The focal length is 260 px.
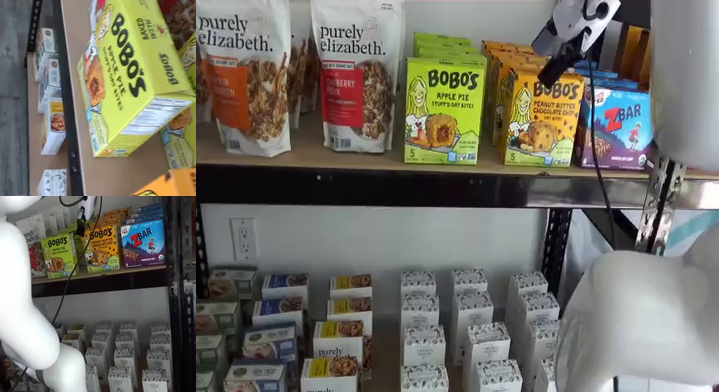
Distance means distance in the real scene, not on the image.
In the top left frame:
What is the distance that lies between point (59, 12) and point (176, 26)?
215 mm

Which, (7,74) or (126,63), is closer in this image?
(126,63)

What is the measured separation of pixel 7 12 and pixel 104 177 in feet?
4.52

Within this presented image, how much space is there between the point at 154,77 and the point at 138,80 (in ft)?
0.06

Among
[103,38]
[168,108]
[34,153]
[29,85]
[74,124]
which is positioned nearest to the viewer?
[168,108]

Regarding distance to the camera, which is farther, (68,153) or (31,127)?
(31,127)

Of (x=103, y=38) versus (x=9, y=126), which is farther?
(x=9, y=126)

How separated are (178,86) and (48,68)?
2.590 feet

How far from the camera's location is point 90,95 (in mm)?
346

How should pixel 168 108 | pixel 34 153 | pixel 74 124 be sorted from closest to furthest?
pixel 168 108 < pixel 74 124 < pixel 34 153

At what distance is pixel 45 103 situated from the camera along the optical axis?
1014 millimetres

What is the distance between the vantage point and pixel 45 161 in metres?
0.98

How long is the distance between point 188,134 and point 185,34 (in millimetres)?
163

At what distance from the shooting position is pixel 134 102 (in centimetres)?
24.8

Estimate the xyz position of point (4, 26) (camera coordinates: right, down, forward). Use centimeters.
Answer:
(-48.8, -37.6, 141.4)

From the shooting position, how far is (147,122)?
10.46 inches

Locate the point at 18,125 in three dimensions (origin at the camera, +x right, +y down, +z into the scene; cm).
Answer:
(-33.2, 11.6, 110.8)

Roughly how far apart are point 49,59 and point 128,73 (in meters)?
0.78

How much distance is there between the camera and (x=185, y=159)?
0.33 m

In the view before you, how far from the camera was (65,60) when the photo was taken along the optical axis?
44.9cm

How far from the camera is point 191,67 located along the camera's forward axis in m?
0.33

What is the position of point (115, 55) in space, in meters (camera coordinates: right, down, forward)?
(0.018, -0.046, 0.285)

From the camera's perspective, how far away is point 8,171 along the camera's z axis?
1.00m
